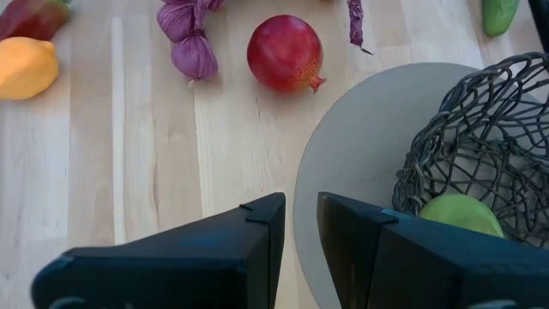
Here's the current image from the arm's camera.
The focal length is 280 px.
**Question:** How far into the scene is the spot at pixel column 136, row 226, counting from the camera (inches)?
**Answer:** 11.7 in.

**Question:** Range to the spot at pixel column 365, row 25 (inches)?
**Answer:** 14.3 in.

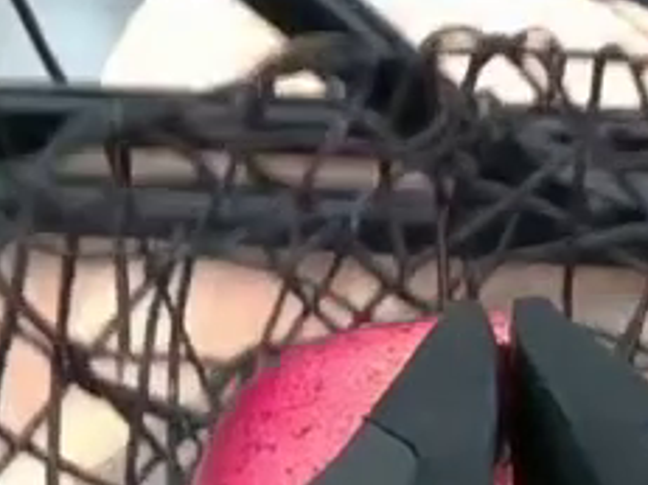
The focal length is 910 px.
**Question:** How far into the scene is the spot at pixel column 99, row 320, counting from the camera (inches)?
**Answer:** 12.7 in.

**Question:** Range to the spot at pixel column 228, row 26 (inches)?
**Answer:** 18.2 in.

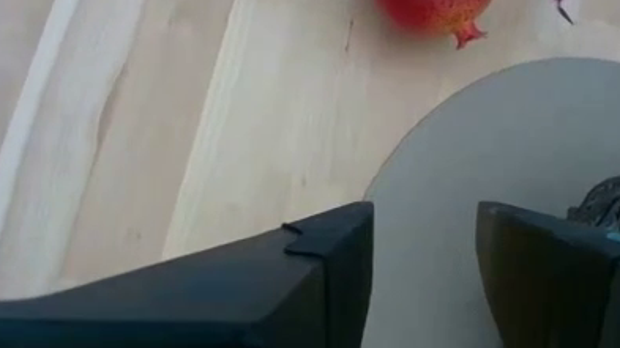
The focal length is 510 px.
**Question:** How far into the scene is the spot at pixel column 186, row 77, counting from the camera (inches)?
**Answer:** 12.2 in.

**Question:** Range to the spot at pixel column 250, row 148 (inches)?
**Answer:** 12.3 in.

